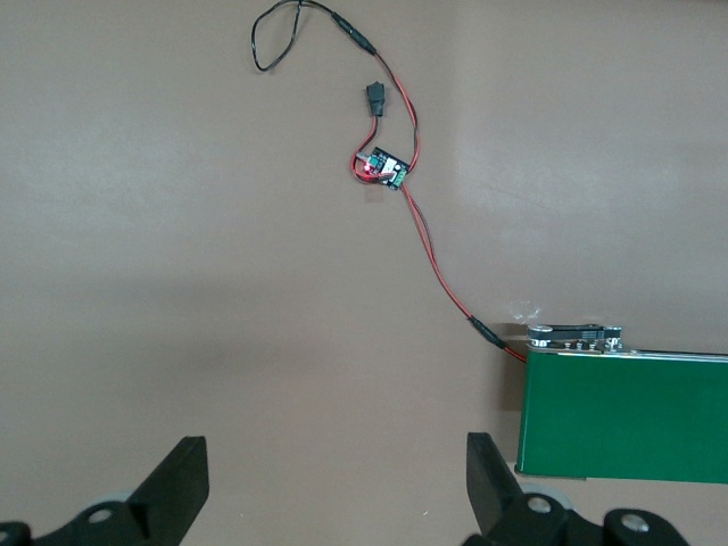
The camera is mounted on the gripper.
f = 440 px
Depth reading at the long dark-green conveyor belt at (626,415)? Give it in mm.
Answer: About 510 mm
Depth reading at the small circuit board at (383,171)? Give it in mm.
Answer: About 539 mm
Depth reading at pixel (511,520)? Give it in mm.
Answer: About 100 mm
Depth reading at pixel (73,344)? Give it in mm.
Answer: About 573 mm
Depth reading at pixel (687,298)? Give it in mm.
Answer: About 566 mm
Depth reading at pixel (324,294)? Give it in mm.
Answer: About 567 mm
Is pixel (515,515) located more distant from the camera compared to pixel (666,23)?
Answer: No
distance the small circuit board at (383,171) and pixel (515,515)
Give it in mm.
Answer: About 475 mm
